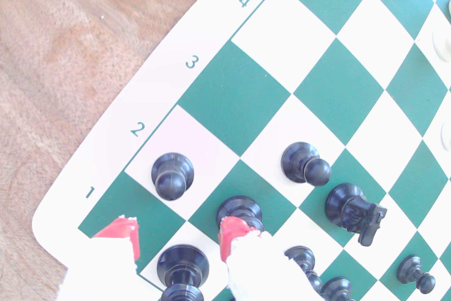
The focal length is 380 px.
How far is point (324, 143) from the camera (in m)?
0.167
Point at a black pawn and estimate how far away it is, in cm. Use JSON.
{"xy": [172, 177], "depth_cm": 14.2}
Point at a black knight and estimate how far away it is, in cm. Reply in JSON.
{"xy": [353, 212], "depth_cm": 15.1}
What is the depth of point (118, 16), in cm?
16.0
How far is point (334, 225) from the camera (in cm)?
17.4
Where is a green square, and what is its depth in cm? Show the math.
Pixel: (233, 97)
Edge pixels: (202, 71), (266, 124)
Size in the image = √((266 - 202)² + (124 - 71)²) = 83 px
True size ≈ 3.7 cm
Distance = focal length × true size / size in the image = 380 × 3.7 / 83 = 16.9 cm
